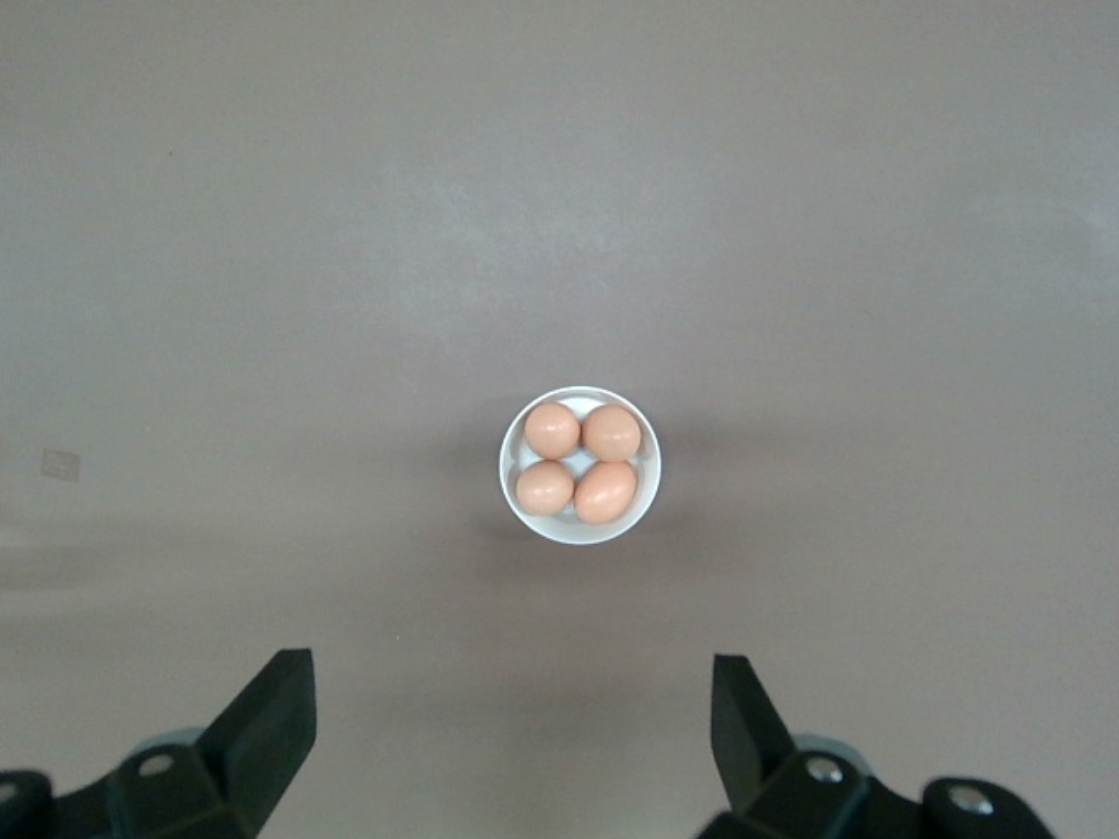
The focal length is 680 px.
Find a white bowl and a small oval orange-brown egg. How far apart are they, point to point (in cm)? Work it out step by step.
White bowl: pixel (565, 528), depth ≈ 51.6 cm
Small oval orange-brown egg: pixel (604, 493), depth ≈ 50.5 cm
Offset in the image plane ≈ 4.0 cm
Depth offset = 51.6 - 50.5 = 1.1 cm
Straight-line distance = √(offset in the image plane² + depth offset²) = √(4.0² + 1.1²) = 4.1 cm
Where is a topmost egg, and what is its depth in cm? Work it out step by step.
Position in the image: (553, 423)
Edges: (552, 402), (552, 458)
Size in the image = 458 - 402 = 56 px
Real size ≈ 4.1 cm
Depth = focal length × real size / size in the image = 680 × 4.1 / 56 = 49.8 cm
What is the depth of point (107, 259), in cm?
51.8
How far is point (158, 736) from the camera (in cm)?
57.6
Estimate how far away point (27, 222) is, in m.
0.51
